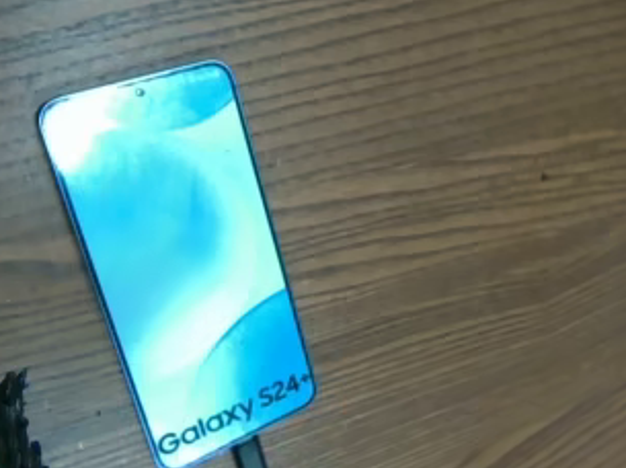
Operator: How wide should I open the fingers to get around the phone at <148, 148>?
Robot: 7.3 centimetres
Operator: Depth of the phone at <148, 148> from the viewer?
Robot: 25.7 centimetres
